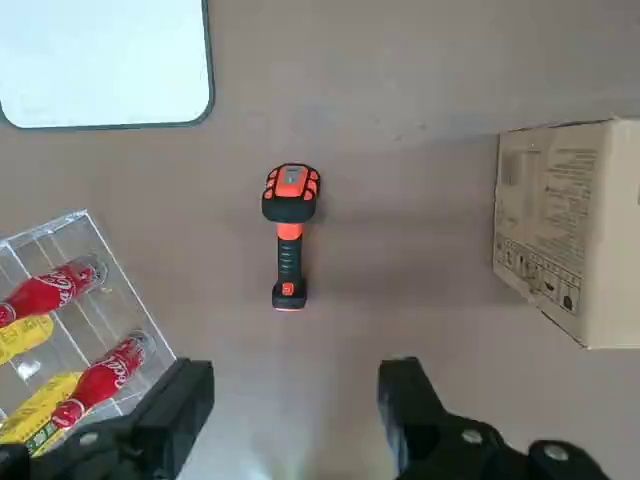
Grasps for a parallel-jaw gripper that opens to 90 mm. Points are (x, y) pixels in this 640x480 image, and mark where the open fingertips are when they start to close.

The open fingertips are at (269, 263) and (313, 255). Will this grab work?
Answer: Yes

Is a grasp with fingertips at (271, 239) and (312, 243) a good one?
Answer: Yes

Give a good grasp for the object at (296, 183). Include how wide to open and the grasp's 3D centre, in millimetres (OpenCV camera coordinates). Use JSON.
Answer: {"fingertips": [[273, 236], [310, 239]], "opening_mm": 50, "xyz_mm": [-42, -8, 522]}

